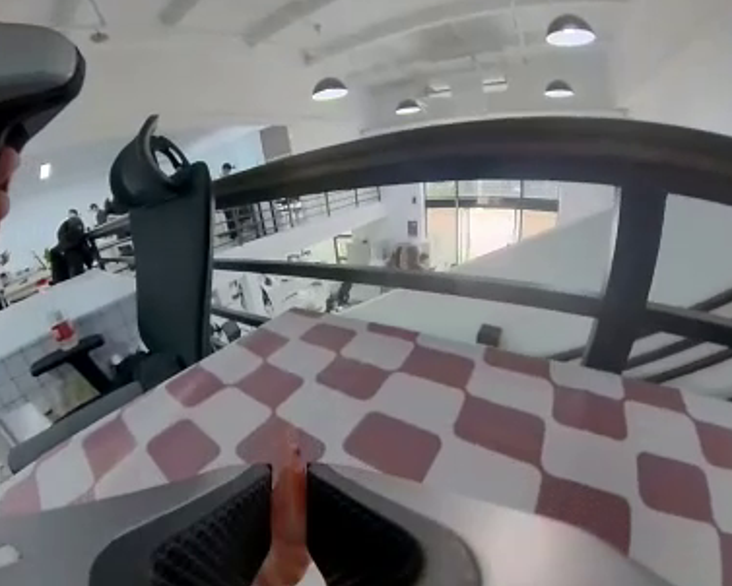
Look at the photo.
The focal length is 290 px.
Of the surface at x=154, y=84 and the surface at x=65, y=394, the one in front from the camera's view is the surface at x=65, y=394.
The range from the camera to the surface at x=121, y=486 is 0.190 m.
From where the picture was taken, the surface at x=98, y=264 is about 1.590 m away.
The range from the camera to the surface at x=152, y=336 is 0.643 m.
